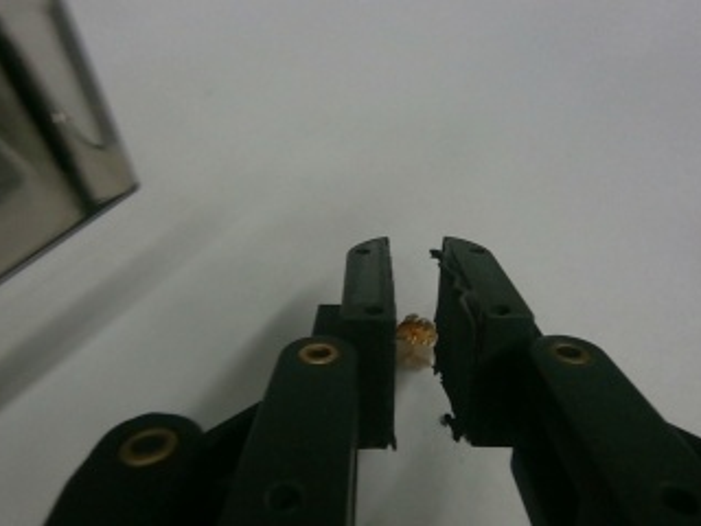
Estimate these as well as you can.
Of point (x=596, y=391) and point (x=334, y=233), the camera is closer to point (x=596, y=391).
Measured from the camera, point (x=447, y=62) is 19.5 cm away.
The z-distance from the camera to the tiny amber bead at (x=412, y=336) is 10.7 cm.
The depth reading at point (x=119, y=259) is 13.8 cm.
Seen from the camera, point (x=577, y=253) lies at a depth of 15.2 cm.
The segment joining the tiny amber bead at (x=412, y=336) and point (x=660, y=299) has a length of 9.3 cm.
